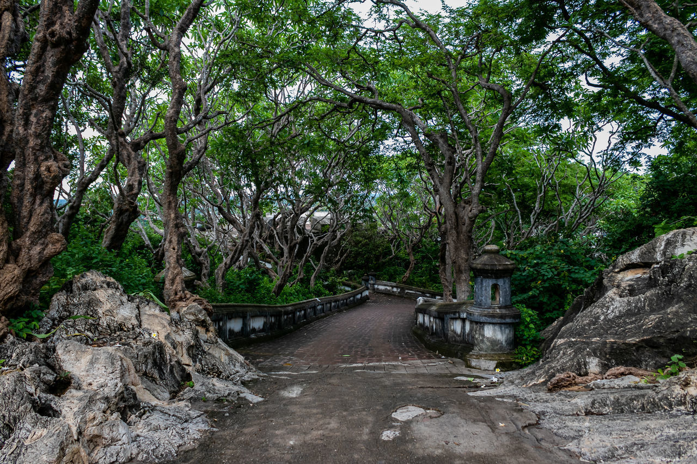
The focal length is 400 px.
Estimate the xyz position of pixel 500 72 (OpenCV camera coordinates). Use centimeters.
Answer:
(408, -431, 1089)

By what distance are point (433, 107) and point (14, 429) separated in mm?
11228

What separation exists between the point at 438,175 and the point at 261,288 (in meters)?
7.61

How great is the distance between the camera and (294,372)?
7156 millimetres

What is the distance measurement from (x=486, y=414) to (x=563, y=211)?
1947 centimetres

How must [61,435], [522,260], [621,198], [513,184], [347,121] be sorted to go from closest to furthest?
[61,435] < [522,260] < [347,121] < [513,184] < [621,198]

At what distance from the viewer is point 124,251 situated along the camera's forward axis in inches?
359

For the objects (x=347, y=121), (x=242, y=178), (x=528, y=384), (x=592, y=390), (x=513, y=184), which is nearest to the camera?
(x=592, y=390)

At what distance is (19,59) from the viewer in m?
8.20

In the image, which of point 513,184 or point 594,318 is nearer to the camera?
point 594,318

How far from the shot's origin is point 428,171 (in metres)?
10.3

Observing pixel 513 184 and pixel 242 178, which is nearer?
pixel 242 178

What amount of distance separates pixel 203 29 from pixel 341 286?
60.3ft

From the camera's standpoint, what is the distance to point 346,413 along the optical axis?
454 centimetres

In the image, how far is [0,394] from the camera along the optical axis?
2.98 meters

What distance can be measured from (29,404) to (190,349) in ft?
8.27

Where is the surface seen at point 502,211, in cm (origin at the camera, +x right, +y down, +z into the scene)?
(648, -85, 1705)

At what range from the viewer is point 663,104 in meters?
9.96

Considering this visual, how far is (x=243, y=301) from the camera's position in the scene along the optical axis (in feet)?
38.6

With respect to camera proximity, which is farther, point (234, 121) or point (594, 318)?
point (234, 121)

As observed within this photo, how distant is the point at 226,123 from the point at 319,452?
7.57m

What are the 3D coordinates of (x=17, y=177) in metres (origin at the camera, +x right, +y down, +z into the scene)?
(-3.80, -0.62, 4.63)

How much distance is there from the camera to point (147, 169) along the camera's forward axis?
36.3ft
